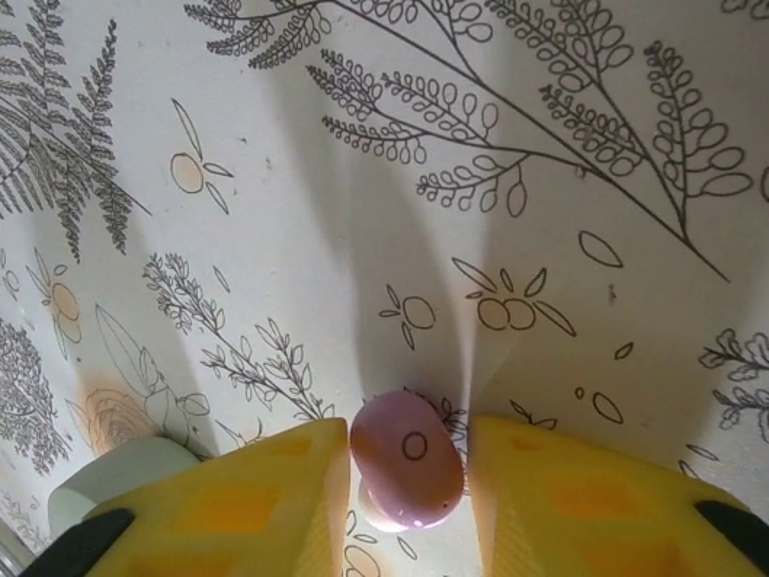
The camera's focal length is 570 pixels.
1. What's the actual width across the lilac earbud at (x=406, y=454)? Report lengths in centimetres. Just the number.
1.5
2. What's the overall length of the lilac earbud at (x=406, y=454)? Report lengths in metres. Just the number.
0.021
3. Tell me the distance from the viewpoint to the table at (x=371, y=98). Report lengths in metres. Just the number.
0.083
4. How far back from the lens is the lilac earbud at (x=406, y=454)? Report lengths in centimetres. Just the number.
8.6
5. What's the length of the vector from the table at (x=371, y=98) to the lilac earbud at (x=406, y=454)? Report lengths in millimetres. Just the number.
54
